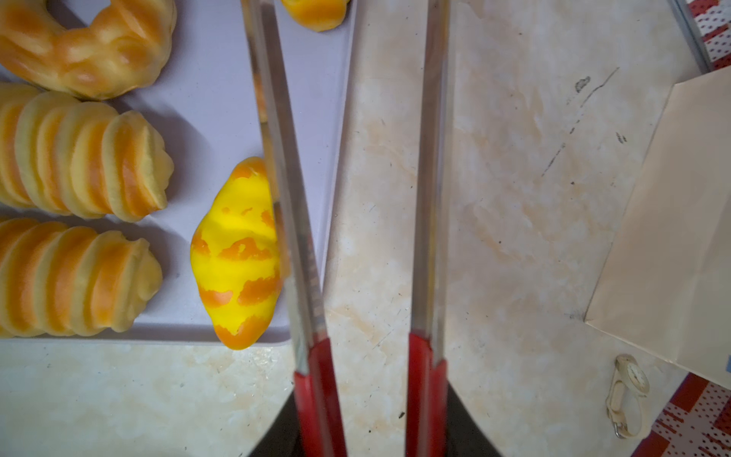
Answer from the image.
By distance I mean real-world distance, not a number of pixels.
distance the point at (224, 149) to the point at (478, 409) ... 331 mm
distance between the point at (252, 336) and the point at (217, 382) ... 68 mm
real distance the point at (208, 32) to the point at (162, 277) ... 169 mm
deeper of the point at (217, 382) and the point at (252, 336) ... the point at (217, 382)
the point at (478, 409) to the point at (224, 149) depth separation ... 73 mm
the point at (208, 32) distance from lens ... 186 mm
